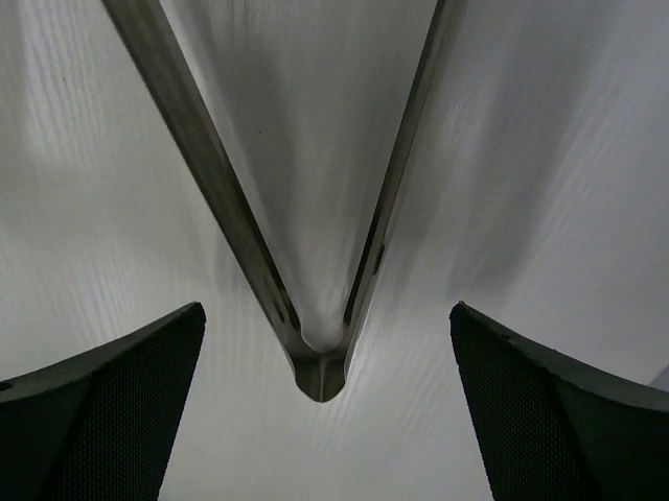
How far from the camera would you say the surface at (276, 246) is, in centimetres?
14.6

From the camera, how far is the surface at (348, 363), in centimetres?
18.0

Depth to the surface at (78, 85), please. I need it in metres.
0.117

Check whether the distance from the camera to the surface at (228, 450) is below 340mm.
Yes

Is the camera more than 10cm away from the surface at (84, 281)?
Yes

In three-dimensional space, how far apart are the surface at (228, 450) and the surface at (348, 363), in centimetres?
10.6

